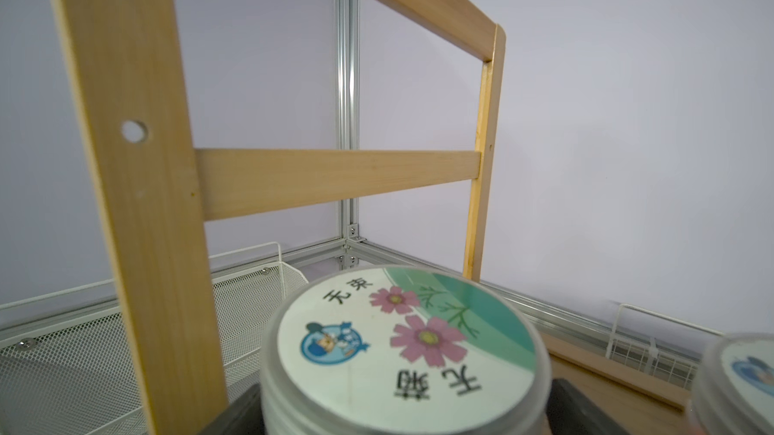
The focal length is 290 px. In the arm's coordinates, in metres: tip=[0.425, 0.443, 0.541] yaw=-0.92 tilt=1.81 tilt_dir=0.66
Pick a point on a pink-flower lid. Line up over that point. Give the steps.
Pink-flower lid: at (404, 351)
Spot straight below the gripper: (408, 396)
Offset right in the picture ≈ -0.002 m
Offset up in the picture ≈ -0.016 m (as if seen from straight overhead; perspective puts the point's pixel above the landing spot)
Picture right, in the arm's axes = (cos(yaw), sin(yaw)) = (cos(-0.92), sin(-0.92)) = (0.606, -0.796)
Picture up, in the arm's axes = (-sin(yaw), cos(yaw)) = (0.796, 0.606)
Move = offset right * picture right + offset up * picture up = -0.002 * (0.606, -0.796) + (-0.016) * (0.796, 0.606) = (-0.014, -0.008) m
New position = tip + move = (0.425, 0.443) + (-0.014, -0.008) = (0.411, 0.435) m
Distance to move = sqrt((-0.014)^2 + (-0.008)^2) = 0.016 m
Lined up to begin with (within 0.02 m)? 0.016 < 0.02, so yes
